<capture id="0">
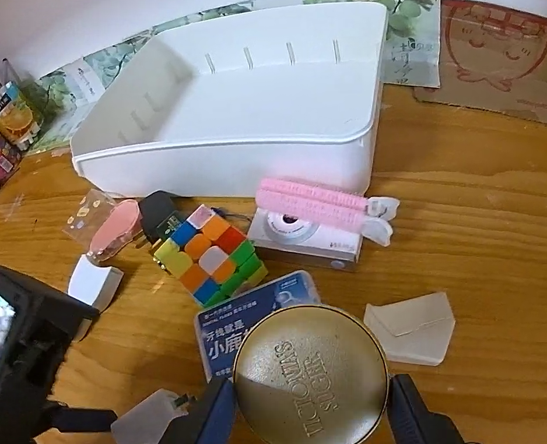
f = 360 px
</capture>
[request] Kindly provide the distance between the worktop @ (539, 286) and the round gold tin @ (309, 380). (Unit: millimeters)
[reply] 227 millimetres
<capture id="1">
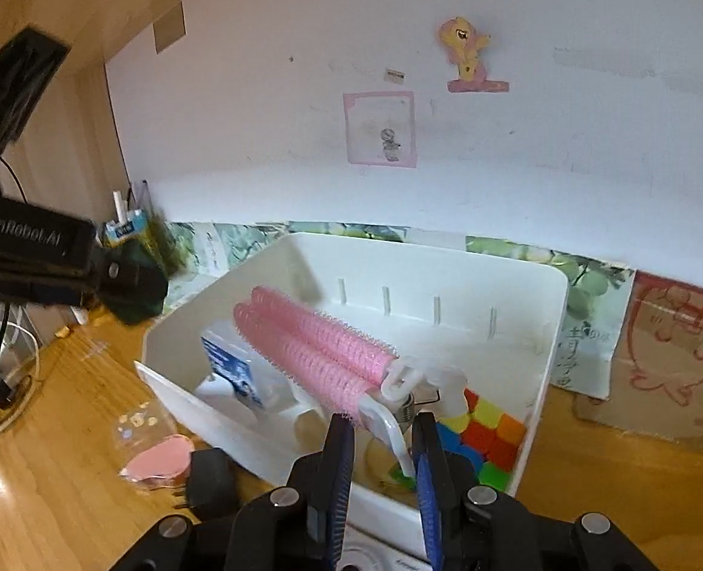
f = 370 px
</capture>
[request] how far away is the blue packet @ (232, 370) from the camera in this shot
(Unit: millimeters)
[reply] 313 millimetres
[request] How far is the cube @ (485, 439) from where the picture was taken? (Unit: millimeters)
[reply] 189 millimetres
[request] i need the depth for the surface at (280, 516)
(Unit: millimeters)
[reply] 67 millimetres
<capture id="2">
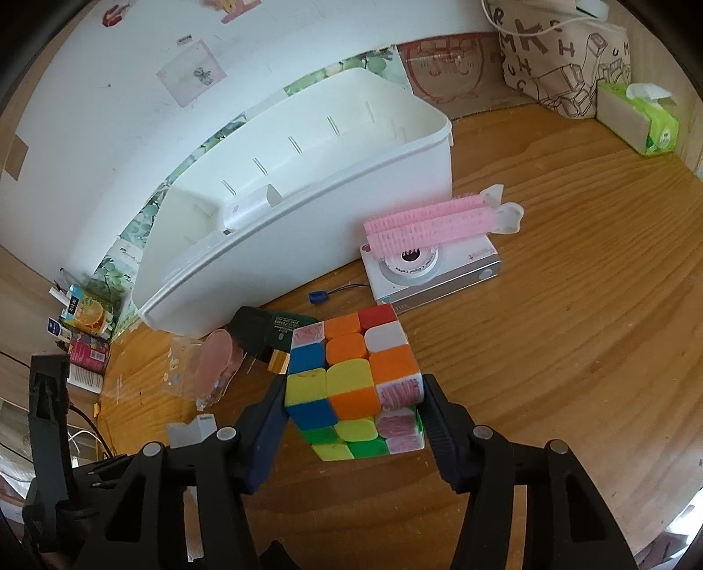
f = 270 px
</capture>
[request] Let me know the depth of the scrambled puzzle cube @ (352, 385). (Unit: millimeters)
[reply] 101 millimetres
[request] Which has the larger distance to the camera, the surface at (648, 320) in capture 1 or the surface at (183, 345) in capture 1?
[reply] The surface at (183, 345) in capture 1
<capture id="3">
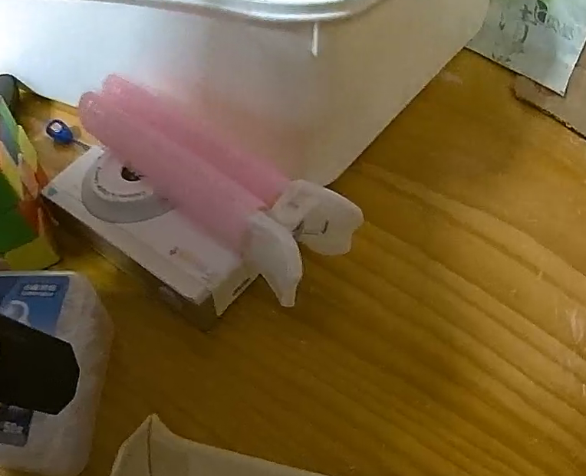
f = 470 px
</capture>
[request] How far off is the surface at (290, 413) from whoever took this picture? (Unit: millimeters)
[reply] 138 millimetres
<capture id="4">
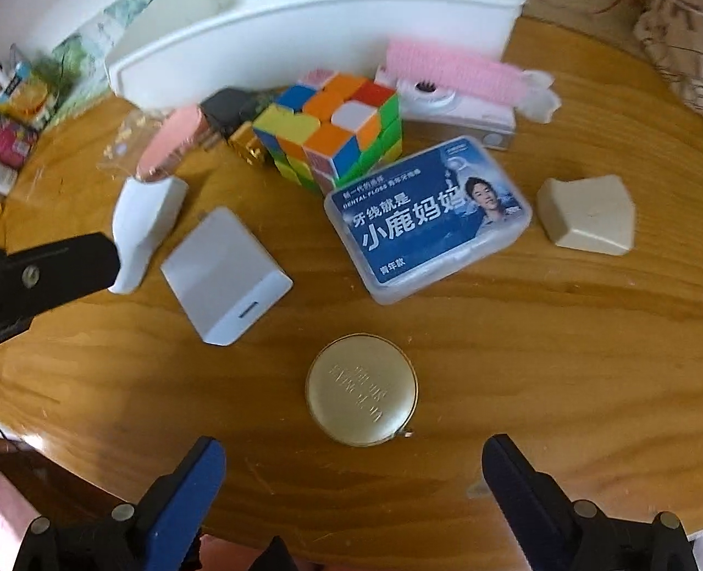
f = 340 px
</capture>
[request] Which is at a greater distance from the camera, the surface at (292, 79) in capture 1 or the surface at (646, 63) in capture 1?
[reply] The surface at (292, 79) in capture 1
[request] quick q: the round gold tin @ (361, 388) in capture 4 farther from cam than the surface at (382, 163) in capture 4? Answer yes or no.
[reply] No
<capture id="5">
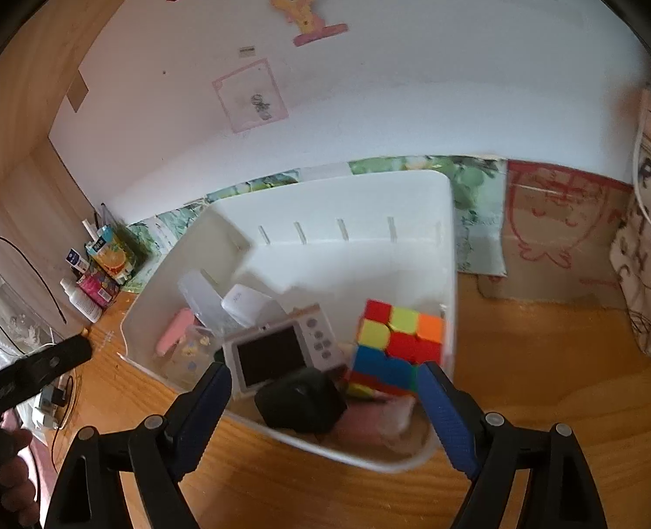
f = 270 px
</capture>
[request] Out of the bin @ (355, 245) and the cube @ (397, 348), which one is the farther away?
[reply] The bin
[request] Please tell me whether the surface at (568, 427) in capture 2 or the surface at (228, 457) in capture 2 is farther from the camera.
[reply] The surface at (568, 427) in capture 2
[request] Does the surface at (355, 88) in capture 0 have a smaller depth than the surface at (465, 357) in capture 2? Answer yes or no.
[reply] No
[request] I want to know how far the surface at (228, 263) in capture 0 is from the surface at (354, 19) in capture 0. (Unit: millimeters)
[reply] 322 millimetres
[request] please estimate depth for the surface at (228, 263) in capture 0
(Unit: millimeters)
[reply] 244 millimetres
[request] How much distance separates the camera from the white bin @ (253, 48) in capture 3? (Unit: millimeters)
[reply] 130 millimetres
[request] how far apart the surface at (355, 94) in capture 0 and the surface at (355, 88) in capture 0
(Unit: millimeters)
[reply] 11 millimetres
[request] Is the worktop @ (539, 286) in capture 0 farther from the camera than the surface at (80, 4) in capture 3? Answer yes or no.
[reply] Yes
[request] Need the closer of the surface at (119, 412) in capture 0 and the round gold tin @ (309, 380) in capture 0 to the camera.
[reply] The round gold tin @ (309, 380) in capture 0
